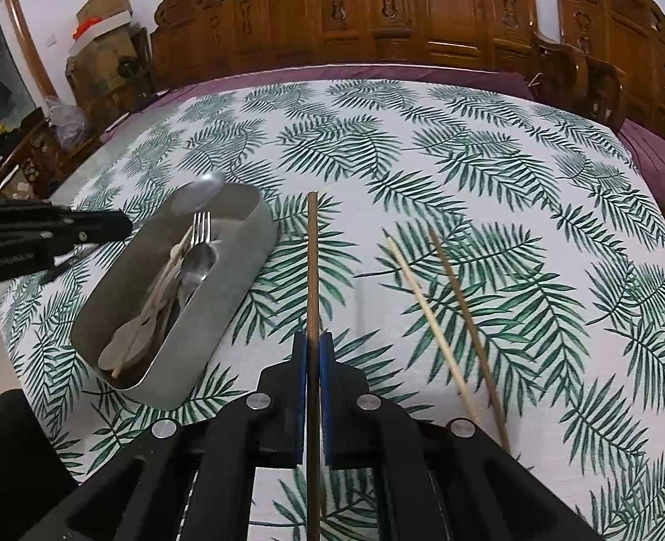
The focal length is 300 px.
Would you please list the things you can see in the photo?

There are chopsticks, a metal tray holding a fork and spoons, a leaf-patterned cloth, black grippers, carved wooden furniture and a cardboard box.

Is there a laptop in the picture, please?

No, there isn't.

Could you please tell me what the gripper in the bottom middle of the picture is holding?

A brown chopstick

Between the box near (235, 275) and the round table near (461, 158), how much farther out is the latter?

The round table near (461, 158) sits 102 millimeters further back.

